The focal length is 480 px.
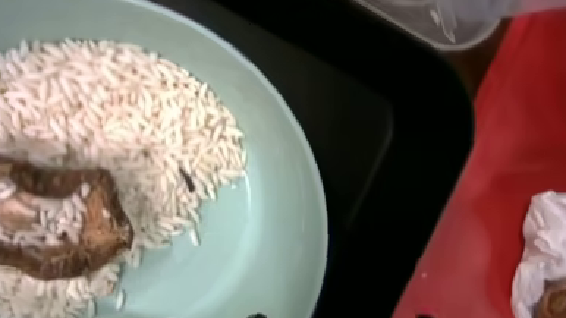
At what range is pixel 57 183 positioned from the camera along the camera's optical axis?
0.127m

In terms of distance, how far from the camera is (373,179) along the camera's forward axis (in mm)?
175

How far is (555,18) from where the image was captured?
6.94 inches

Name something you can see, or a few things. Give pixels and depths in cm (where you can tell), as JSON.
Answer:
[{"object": "pale green bowl", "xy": [260, 205]}, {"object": "brown scrap", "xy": [30, 213], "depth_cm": 12.5}, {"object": "black tray", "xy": [374, 157], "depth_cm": 17.5}]

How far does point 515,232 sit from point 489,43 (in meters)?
0.077

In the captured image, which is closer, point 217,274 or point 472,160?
point 217,274

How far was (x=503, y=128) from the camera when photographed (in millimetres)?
179

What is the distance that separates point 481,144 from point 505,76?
0.091 ft

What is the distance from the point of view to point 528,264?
7.10 inches

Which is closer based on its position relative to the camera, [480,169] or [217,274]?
[217,274]

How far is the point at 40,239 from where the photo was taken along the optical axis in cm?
12.7

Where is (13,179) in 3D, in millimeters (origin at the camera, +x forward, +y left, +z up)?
(123, 64, -5)

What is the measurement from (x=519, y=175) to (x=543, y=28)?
0.059 m

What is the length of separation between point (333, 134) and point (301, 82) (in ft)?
0.071

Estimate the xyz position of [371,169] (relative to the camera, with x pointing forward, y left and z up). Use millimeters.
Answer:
(175, -33, -4)

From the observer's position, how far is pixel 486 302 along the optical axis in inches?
7.38

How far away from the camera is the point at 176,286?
0.150m
